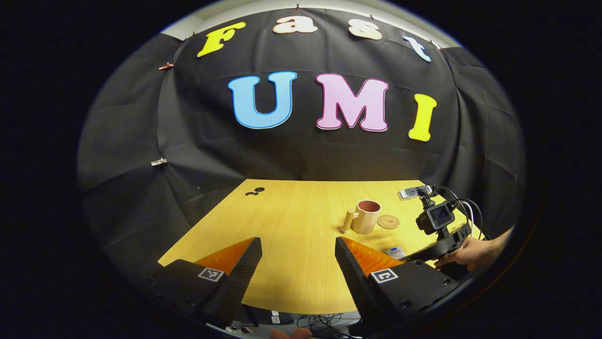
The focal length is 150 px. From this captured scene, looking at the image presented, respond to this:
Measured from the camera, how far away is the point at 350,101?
0.580 m

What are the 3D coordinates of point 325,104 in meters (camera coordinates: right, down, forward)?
(0.112, -0.349, 0.597)

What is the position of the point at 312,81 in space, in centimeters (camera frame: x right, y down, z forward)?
(5.3, -46.0, 54.8)

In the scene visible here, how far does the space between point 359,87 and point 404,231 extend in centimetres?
68.8

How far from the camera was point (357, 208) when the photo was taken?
0.412m

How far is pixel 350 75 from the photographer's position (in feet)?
1.699

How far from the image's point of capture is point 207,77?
0.505m

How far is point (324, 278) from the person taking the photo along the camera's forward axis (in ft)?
0.879

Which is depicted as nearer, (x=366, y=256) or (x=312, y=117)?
(x=366, y=256)

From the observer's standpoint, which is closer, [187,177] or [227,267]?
[227,267]

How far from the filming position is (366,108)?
0.585 metres

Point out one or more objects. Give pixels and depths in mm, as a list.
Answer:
- draped black cloth wall (301, 155): 731 mm
- pale yellow wood-grain desktop (291, 221): 486 mm

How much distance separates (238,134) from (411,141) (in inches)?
35.38

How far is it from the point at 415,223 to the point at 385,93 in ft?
2.148

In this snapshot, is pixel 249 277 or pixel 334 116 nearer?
pixel 249 277

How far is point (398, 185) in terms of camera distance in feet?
2.351

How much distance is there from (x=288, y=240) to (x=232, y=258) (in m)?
0.336

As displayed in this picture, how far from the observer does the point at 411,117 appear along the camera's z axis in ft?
1.876
